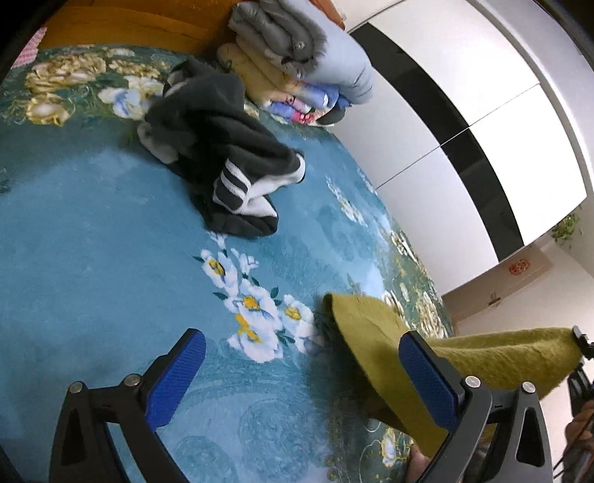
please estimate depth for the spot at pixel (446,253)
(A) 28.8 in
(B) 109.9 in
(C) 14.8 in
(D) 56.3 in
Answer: D
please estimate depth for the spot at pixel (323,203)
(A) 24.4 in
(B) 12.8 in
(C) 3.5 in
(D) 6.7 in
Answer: A
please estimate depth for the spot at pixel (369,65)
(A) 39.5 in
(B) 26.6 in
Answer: B
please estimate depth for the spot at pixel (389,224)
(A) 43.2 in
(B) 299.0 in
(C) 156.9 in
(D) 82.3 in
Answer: A
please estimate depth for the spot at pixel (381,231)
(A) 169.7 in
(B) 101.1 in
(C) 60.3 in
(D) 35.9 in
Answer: D
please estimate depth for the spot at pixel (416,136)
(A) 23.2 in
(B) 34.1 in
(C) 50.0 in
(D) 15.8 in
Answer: C
